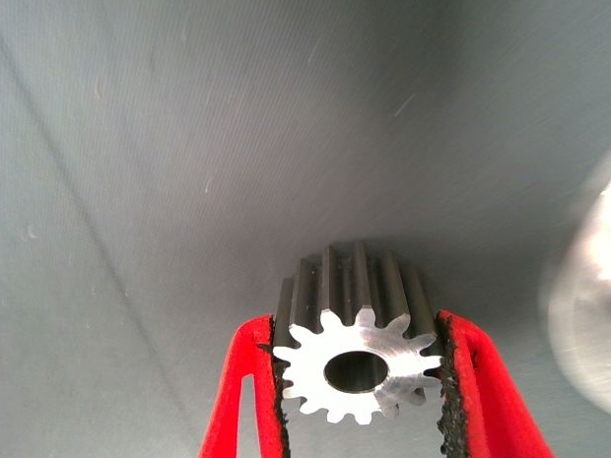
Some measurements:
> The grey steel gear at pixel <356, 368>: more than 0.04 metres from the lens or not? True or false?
true
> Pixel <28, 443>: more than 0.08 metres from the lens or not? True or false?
true
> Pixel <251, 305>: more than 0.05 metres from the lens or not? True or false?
true
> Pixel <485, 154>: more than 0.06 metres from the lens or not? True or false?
true
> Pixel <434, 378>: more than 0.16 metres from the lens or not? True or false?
false
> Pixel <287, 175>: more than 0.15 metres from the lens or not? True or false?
false
